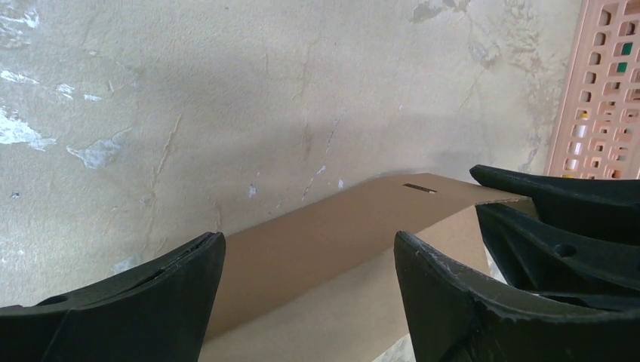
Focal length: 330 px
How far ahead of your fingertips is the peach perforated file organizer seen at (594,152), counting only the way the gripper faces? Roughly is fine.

roughly 20 centimeters

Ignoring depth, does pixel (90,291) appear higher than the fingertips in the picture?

no

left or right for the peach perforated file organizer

right

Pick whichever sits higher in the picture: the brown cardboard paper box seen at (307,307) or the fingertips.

the fingertips

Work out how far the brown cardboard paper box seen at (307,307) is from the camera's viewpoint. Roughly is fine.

roughly 14 centimeters

